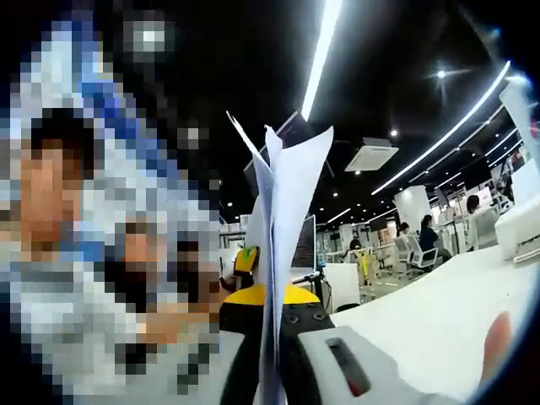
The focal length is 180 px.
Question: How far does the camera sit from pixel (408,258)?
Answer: about 98.9in

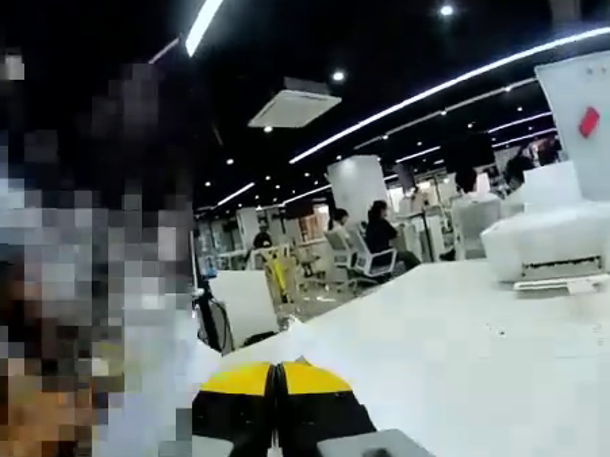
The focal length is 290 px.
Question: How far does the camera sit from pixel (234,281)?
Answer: about 81.7in

